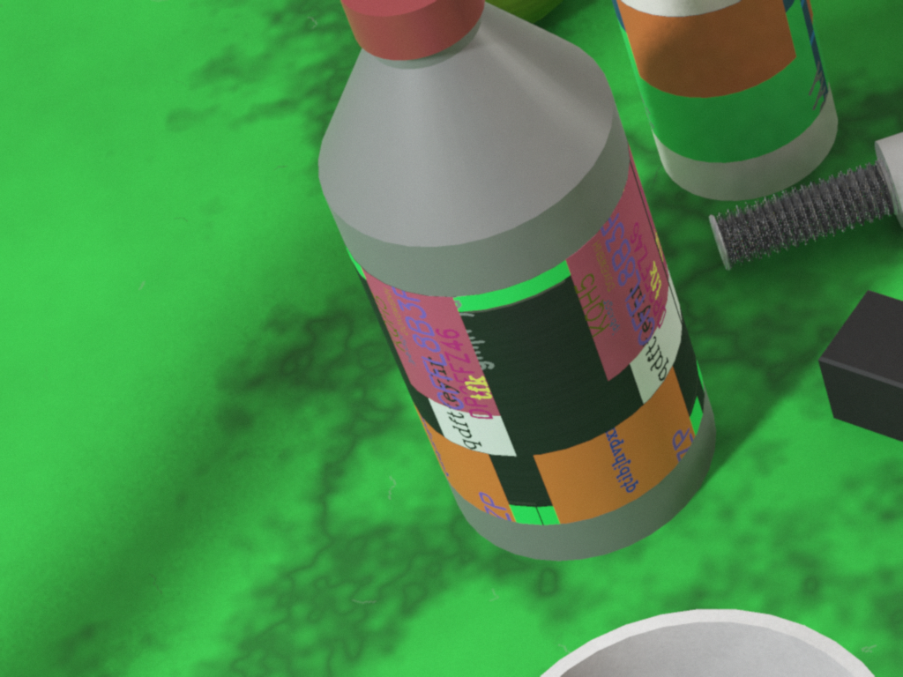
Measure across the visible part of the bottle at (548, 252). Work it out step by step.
Physical size: about 6.8 cm
Opposite edges: (373, 309), (651, 219)
Size in pixels = sqrt((651 - 373)^2 + (309 - 219)^2) = 292 px
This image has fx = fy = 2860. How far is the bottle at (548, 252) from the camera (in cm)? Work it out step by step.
Depth = focal length * physical size / size in pixels = 2860 * 6.8 / 292 = 66.6 cm
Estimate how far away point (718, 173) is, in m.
0.773
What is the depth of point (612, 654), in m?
0.562
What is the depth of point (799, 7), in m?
0.747
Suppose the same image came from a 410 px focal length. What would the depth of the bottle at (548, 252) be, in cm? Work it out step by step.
Depth = focal length * physical size / size in pixels = 410 * 6.8 / 292 = 9.5 cm
